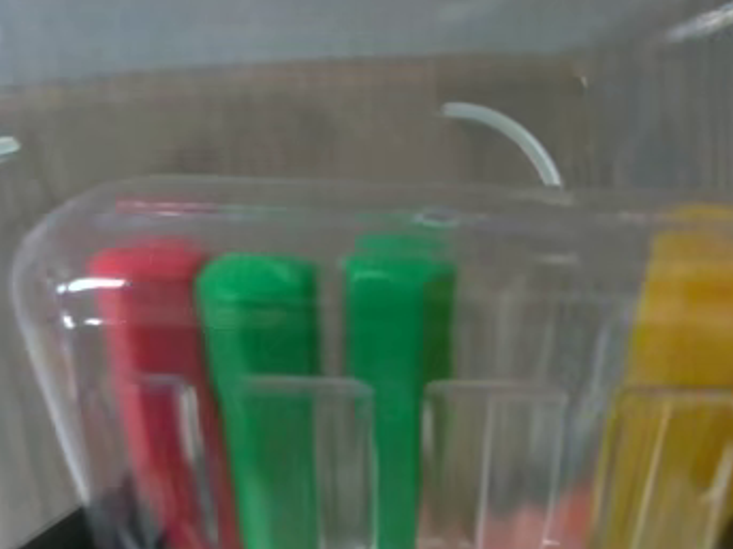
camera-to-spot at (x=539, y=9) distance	0.165 meters
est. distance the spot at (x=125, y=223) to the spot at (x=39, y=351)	0.034 meters
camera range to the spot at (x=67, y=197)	0.153 meters
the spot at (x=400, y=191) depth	0.163 meters
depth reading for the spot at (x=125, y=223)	0.152 meters
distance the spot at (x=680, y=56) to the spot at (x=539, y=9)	0.041 meters
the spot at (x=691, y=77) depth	0.173 meters
